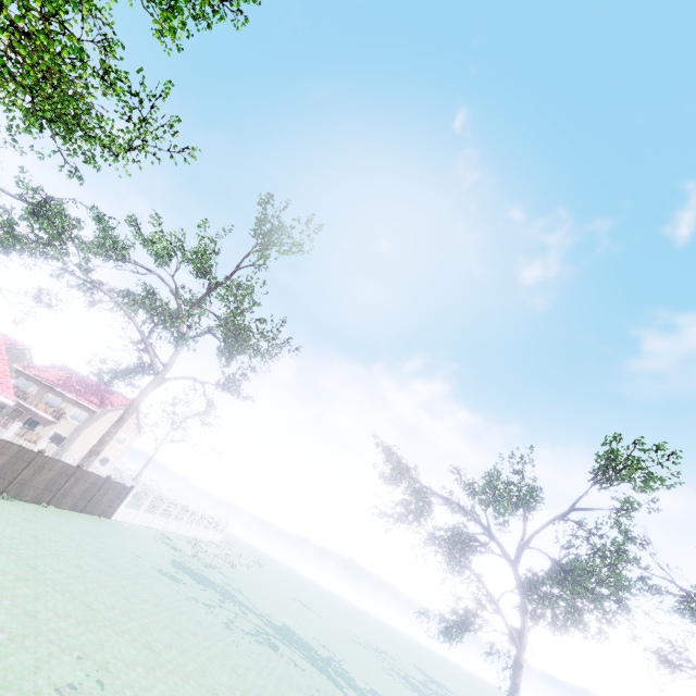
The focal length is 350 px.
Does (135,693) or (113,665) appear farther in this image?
(113,665)

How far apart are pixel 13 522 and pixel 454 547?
782 inches

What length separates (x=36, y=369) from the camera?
43812mm

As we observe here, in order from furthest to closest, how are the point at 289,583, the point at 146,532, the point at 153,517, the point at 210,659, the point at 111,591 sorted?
the point at 289,583 > the point at 153,517 > the point at 146,532 > the point at 111,591 > the point at 210,659

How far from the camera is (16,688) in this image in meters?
6.90

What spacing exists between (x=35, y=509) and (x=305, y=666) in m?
16.3

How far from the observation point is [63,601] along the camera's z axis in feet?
36.2

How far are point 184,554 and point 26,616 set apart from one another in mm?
22958

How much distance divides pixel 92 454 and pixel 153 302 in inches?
621

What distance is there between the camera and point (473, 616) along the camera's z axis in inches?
641

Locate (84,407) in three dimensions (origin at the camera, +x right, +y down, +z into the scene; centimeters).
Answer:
(-3102, 697, 4094)

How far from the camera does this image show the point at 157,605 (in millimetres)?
14875

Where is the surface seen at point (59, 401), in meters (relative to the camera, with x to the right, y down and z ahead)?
(-34.20, 6.38, 41.22)

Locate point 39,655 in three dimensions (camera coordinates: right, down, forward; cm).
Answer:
(-723, 720, 816)

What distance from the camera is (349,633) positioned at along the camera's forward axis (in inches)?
1426

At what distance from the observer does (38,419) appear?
131 feet

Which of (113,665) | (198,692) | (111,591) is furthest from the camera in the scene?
(111,591)

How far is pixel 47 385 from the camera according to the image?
42.2 metres

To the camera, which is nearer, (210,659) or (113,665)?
(113,665)

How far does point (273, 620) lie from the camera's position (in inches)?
909

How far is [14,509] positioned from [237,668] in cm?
1315

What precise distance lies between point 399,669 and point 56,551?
106ft
